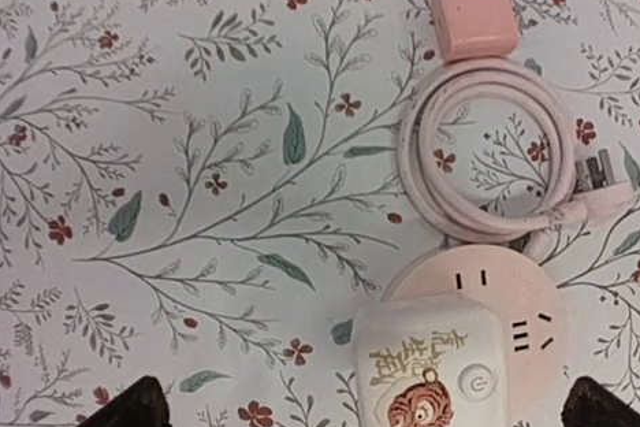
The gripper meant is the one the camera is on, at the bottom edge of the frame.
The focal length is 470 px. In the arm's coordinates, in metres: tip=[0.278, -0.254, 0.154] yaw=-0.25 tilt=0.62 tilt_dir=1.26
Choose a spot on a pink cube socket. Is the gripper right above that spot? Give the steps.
Pink cube socket: at (473, 18)
Spot straight below the gripper: (358, 355)
Gap right in the picture ≈ 0.064 m
Gap up in the picture ≈ 0.165 m
Picture right, in the arm's axes = (cos(yaw), sin(yaw)) = (cos(-0.25), sin(-0.25)) = (0.969, -0.247)
Picture up, in the arm's axes = (-sin(yaw), cos(yaw)) = (0.247, 0.969)
Move = gap right × picture right + gap up × picture up = 0.064 × (0.969, -0.247) + 0.165 × (0.247, 0.969) = (0.103, 0.144) m
Target = tip + move = (0.278, -0.254) + (0.103, 0.144) = (0.381, -0.110) m
Distance to move = √(0.103² + 0.144²) = 0.177 m
Lined up (within 0.02 m)? 0.177 ≥ 0.02, so no
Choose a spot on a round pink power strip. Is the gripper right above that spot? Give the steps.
Round pink power strip: at (495, 275)
Spot straight below the gripper: (358, 355)
Gap right in the picture ≈ 0.069 m
Gap up in the picture ≈ 0.026 m
Picture right, in the arm's axes = (cos(yaw), sin(yaw)) = (cos(-0.25), sin(-0.25)) = (0.969, -0.247)
Picture up, in the arm's axes = (-sin(yaw), cos(yaw)) = (0.247, 0.969)
Move = gap right × picture right + gap up × picture up = 0.069 × (0.969, -0.247) + 0.026 × (0.247, 0.969) = (0.073, 0.008) m
Target = tip + move = (0.278, -0.254) + (0.073, 0.008) = (0.351, -0.246) m
Distance to move = √(0.073² + 0.008²) = 0.073 m
Lined up (within 0.02 m)? 0.073 ≥ 0.02, so no
